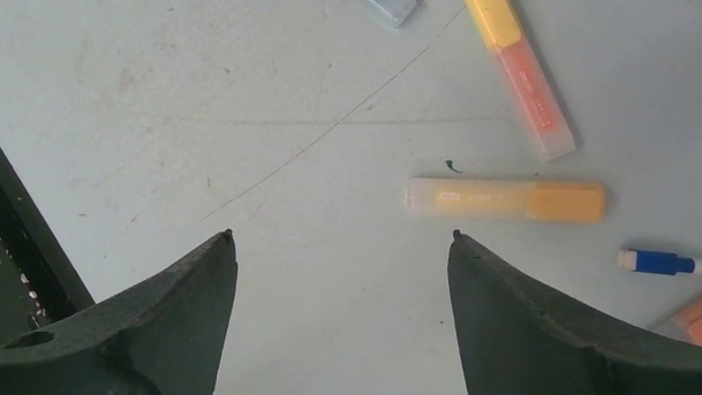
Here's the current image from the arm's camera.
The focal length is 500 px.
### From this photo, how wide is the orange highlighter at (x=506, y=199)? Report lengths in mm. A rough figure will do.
23 millimetres

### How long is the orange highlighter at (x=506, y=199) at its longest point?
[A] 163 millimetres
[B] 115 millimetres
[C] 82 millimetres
B

